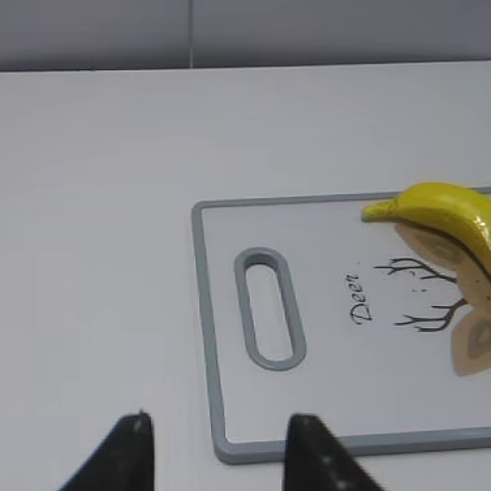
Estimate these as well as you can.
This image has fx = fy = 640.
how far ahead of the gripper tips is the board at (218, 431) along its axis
230 mm
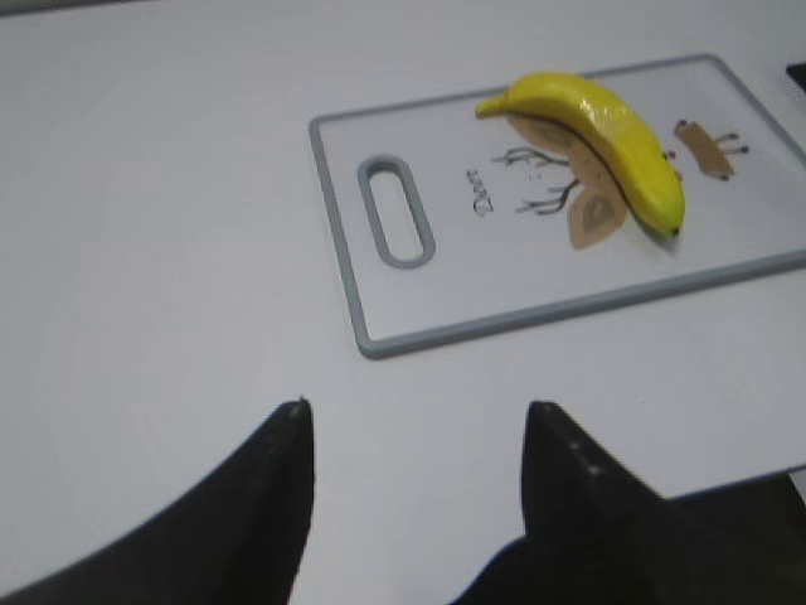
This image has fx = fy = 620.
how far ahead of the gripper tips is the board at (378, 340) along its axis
255 mm
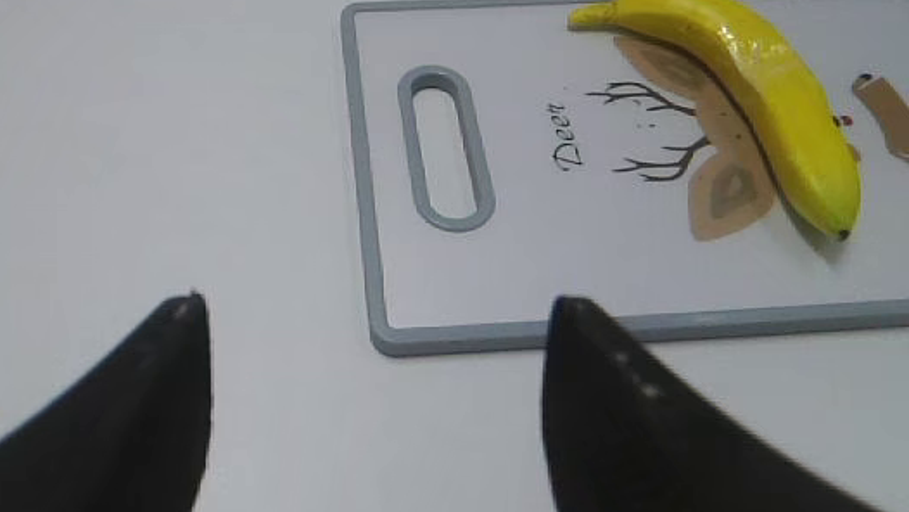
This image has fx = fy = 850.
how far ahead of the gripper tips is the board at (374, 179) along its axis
297 mm
